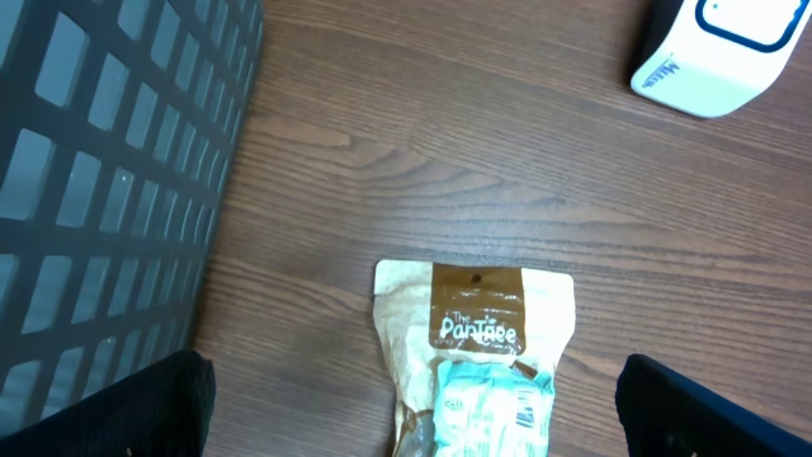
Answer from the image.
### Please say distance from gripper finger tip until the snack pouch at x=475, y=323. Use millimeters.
210 mm, roughly.

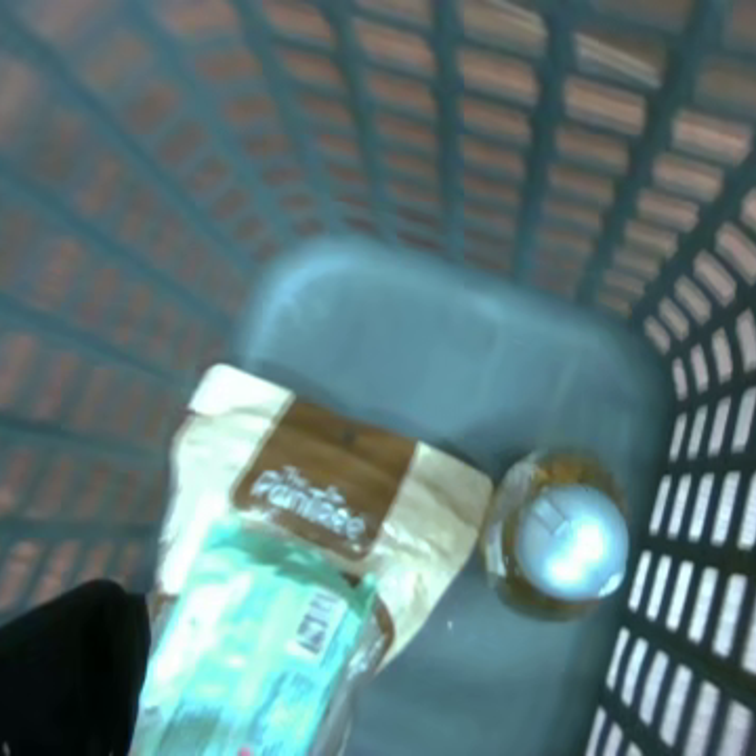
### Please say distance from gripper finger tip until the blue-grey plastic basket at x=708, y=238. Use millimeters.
201 mm, roughly.

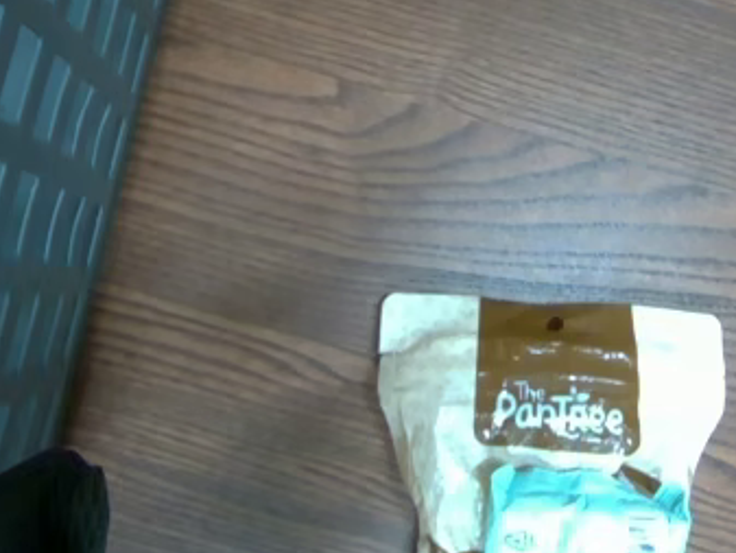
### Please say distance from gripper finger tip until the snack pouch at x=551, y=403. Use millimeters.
209 mm, roughly.

